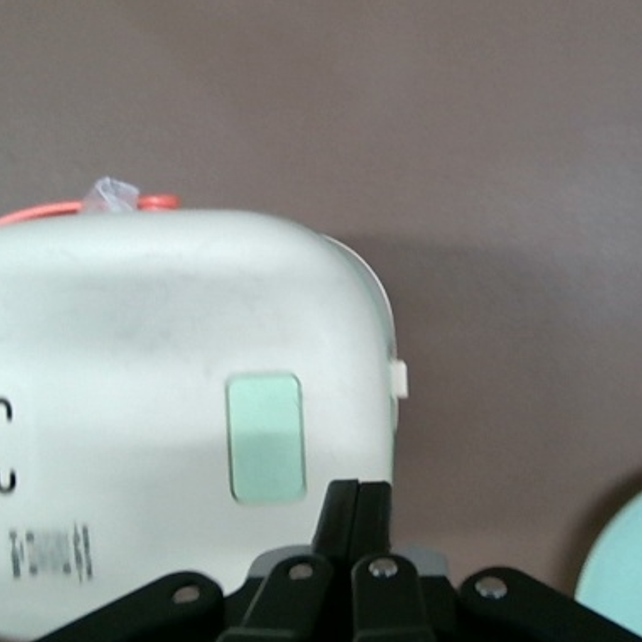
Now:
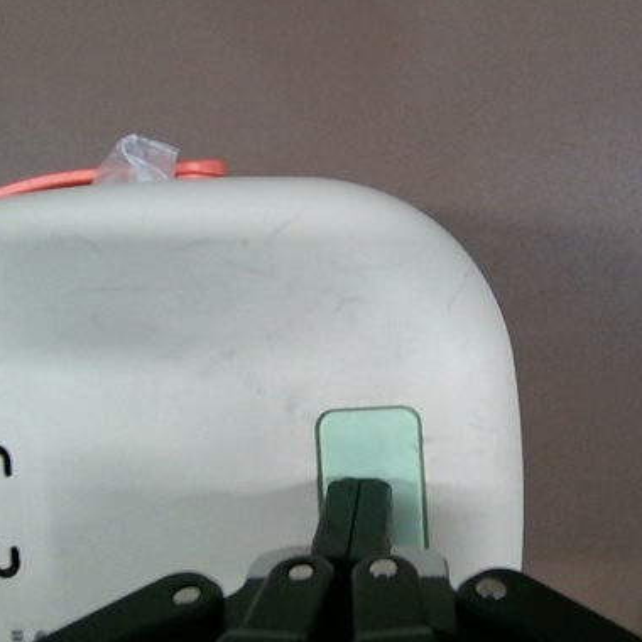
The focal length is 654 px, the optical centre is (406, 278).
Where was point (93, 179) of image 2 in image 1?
[78, 209]
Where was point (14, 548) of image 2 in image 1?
[12, 472]
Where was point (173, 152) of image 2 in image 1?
[136, 191]
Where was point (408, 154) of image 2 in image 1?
[347, 186]
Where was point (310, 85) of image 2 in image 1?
[267, 128]
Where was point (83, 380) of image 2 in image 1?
[64, 353]
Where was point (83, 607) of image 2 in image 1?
[60, 515]
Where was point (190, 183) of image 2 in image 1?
[148, 214]
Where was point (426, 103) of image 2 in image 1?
[363, 144]
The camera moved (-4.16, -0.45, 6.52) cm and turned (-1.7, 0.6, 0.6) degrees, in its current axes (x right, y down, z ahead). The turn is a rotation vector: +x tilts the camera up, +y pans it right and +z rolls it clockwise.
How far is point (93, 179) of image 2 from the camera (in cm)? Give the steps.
Match in image 1: (78, 209)
Lens distortion: small
Without the rotation = (78, 209) rotated by (1.7, -0.6, -0.6) degrees = (67, 192)
Shift in x = 67 - 93 = -26 px
Pixels from centre = 67 - 406 = -339 px
Depth = (focal length * move right - pixels from centre * move ahead) / shift = (654 * (-4.16) - (-339) * 6.52) / (-26) = (-2720.64 - (-2210.28)) / (-26) = -510.36 / (-26) = 19.6 cm
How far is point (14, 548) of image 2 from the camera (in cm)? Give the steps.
Match in image 1: (12, 472)
Lens distortion: small
Without the rotation = (12, 472) rotated by (1.7, -0.6, -0.6) degrees = (8, 456)
Shift in y = 456 - 548 = -92 px
Pixels from centre = 456 - 278 = 178 px
Depth = (focal length * move down - pixels from centre * move ahead) / shift = (654 * (-0.45) - 178 * 6.52) / (-92) = (-294.3 - 1160.56) / (-92) = -1454.86 / (-92) = 15.8 cm
